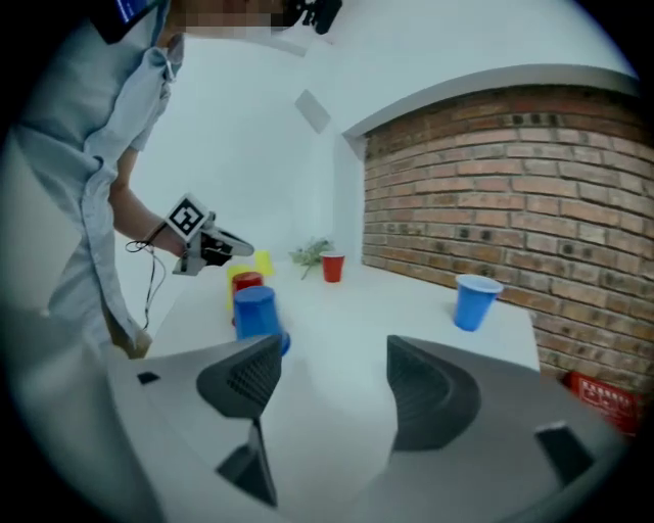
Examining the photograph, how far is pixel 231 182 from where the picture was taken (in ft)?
1.923

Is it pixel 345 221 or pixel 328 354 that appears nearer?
pixel 328 354

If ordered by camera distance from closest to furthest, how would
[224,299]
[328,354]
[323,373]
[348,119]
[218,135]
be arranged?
[323,373]
[328,354]
[224,299]
[218,135]
[348,119]

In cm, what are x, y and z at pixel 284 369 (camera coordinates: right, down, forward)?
(-5.5, 12.3, 15.1)

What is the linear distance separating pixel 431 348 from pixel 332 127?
3.135 ft

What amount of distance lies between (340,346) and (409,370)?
0.464 ft

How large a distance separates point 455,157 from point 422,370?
2.306 feet

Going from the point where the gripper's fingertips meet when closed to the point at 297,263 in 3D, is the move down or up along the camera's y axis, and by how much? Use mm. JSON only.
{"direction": "up", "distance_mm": 47}

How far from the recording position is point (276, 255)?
764mm

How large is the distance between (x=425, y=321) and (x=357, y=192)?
749 millimetres

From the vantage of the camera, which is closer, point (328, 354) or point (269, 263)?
point (328, 354)

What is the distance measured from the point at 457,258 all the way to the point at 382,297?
15.39 inches

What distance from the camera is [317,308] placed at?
289mm

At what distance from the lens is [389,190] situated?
0.681 m

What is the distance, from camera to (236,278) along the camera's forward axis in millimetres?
221

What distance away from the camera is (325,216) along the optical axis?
2.588 feet

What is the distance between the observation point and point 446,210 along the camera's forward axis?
49.2 centimetres

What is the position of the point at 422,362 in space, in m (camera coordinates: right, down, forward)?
(0.039, 0.044, 0.055)

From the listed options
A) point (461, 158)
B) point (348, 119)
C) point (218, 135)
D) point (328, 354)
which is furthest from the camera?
point (348, 119)

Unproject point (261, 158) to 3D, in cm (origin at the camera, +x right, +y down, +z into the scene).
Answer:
(-35.1, -50.4, 63.4)

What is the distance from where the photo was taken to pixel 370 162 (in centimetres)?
74.4

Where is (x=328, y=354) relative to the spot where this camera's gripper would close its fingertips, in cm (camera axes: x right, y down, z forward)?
(0.2, 6.4, 7.0)

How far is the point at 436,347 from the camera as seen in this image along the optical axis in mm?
61

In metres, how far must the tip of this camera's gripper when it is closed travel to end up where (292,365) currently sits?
0.095

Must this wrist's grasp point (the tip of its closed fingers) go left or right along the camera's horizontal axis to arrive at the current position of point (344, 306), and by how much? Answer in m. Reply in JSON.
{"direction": "right", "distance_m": 0.031}

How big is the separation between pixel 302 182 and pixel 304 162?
113 mm

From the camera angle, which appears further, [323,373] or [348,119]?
[348,119]
